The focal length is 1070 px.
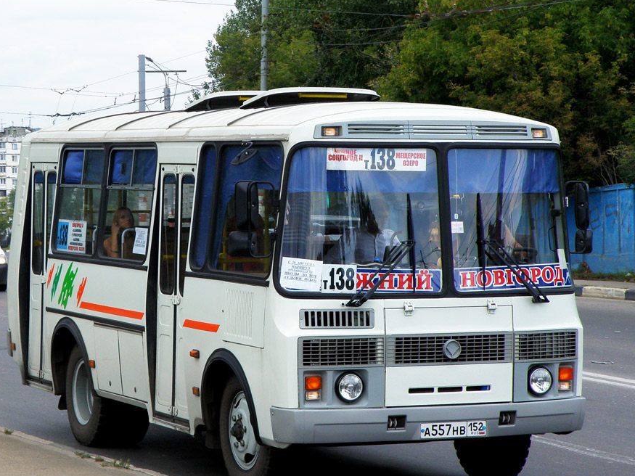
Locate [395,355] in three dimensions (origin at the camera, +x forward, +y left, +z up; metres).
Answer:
(6.20, -0.45, -0.68)

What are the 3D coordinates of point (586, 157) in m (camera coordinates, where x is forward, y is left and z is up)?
(26.31, -6.63, 2.00)

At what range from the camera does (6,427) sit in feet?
30.9

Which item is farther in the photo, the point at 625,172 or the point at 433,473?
the point at 625,172

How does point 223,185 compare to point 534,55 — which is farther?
point 534,55

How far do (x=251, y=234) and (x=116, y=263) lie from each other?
2129 mm

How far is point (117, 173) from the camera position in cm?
830

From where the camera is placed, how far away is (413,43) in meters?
28.2

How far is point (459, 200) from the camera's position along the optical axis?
6.47 meters

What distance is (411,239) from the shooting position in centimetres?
636

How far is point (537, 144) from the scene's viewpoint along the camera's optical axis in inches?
267

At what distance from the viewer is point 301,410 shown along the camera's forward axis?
238 inches

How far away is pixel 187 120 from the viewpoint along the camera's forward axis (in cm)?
777

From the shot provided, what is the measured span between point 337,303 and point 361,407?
0.61 m

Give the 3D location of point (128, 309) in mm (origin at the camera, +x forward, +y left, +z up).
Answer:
(7871, 1392, -525)

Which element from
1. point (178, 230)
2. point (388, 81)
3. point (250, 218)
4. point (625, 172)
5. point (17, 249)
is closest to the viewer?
point (250, 218)

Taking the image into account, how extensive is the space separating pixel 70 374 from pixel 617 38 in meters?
20.7

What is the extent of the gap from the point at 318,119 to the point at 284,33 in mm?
40637

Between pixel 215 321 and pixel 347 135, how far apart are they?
4.88 feet

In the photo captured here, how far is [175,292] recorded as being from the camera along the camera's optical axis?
7.30m

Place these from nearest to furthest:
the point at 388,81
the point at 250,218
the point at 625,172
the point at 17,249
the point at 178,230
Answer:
1. the point at 250,218
2. the point at 178,230
3. the point at 17,249
4. the point at 625,172
5. the point at 388,81

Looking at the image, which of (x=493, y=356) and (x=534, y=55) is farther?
(x=534, y=55)

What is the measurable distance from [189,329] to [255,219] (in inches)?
52.1
